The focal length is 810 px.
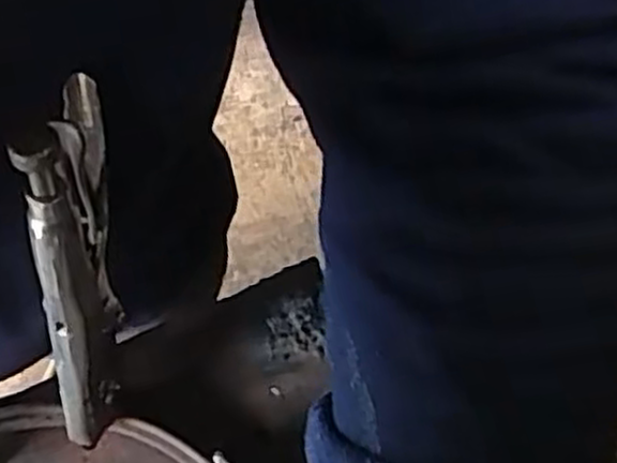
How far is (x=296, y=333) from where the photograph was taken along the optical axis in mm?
385

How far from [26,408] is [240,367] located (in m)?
0.098

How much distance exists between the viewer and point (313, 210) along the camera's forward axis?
1309mm

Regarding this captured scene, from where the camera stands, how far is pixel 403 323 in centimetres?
22.8

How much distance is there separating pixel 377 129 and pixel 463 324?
6.6 cm

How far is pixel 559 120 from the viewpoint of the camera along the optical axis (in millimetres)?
213

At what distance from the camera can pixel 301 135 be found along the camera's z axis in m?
1.356

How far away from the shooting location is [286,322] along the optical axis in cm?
38.5

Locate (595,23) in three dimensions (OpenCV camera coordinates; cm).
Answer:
(7.2, -5.2, 20.8)

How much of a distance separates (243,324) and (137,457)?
7.8cm

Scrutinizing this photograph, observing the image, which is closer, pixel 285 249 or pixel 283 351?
pixel 283 351

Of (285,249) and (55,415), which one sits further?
(285,249)

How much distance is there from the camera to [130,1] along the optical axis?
0.206 meters

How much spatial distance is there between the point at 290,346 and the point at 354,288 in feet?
0.480

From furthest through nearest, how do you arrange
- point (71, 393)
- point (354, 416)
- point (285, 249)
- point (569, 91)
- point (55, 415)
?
point (285, 249), point (55, 415), point (71, 393), point (354, 416), point (569, 91)

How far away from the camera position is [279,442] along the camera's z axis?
0.371 meters

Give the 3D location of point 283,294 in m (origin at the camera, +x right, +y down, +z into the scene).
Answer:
(-0.012, 0.030, 0.386)

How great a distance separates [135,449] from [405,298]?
18.6 cm

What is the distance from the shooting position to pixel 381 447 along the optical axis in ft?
0.737

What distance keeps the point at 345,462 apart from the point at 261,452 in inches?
5.77

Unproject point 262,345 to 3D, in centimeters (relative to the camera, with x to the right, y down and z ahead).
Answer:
(-2.2, 5.4, 38.5)

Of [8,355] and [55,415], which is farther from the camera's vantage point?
[55,415]

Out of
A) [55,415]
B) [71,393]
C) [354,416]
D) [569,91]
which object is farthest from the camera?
[55,415]
